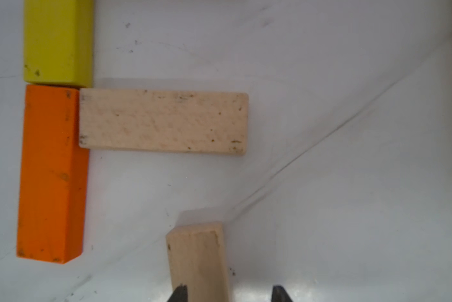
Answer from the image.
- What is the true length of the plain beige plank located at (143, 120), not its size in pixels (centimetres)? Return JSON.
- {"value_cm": 9}
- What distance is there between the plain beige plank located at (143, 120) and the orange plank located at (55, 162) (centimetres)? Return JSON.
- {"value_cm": 5}
